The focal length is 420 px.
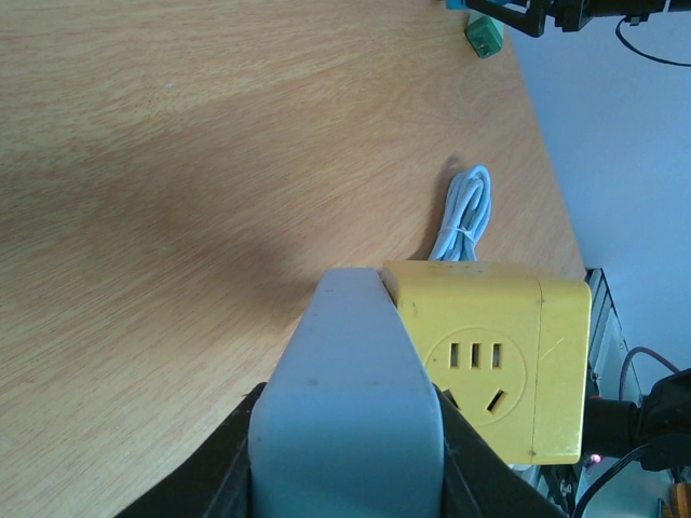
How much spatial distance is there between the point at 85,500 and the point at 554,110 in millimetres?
695

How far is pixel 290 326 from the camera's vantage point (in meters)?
0.24

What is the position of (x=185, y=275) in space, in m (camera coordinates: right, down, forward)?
(-0.074, 0.009, 0.199)

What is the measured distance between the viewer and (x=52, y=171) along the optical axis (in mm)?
167

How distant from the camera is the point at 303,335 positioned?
9.1 cm

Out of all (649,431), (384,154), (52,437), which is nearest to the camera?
(52,437)

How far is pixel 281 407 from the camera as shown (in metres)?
0.06

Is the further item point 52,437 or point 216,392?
point 216,392

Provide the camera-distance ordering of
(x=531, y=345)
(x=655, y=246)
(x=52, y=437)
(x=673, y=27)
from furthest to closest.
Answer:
(x=655, y=246), (x=673, y=27), (x=52, y=437), (x=531, y=345)

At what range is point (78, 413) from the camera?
6.31 inches

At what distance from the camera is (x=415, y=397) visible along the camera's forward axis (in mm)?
63

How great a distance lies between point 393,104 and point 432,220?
0.10m

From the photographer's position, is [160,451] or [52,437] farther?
[160,451]

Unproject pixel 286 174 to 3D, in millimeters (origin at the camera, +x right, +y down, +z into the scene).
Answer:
(-33, -49, 252)

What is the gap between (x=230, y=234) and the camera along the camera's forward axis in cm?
22.0

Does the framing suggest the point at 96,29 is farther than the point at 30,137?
Yes

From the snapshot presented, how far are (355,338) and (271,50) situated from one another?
0.23m

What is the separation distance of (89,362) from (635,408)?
0.51 metres

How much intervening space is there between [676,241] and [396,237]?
0.55m

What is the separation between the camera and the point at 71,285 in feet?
0.54

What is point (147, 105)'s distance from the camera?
7.81 inches

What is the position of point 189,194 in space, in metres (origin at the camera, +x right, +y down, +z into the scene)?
(-0.075, -0.030, 0.207)

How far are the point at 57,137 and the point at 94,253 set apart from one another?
4.9 cm
